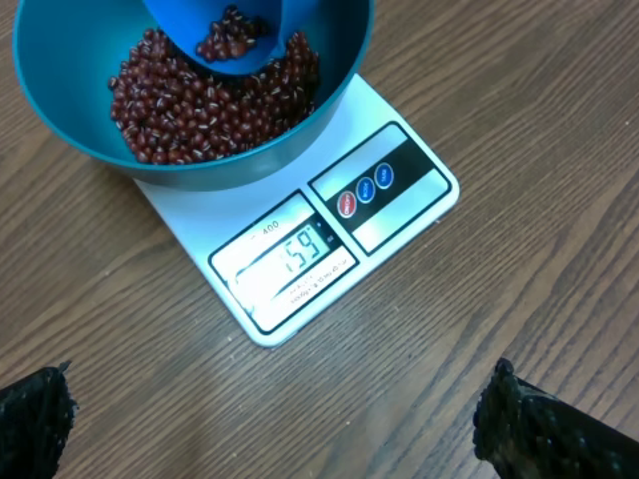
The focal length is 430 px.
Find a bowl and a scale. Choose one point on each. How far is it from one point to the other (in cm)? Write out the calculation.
Bowl: at (75, 39), depth ≈ 23.2 cm
Scale: at (285, 237), depth ≈ 24.8 cm
Offset in the image plane ≈ 15.7 cm
Depth offset = 24.8 − 23.2 = 1.6 cm
Straight-line distance = √(offset in the image plane² + depth offset²) = √(15.7² + 1.6²) = 15.8 cm
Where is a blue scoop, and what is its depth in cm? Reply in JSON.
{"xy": [188, 27], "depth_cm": 24.5}
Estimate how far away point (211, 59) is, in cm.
24.1
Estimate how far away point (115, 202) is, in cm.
28.0
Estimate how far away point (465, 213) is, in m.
0.265
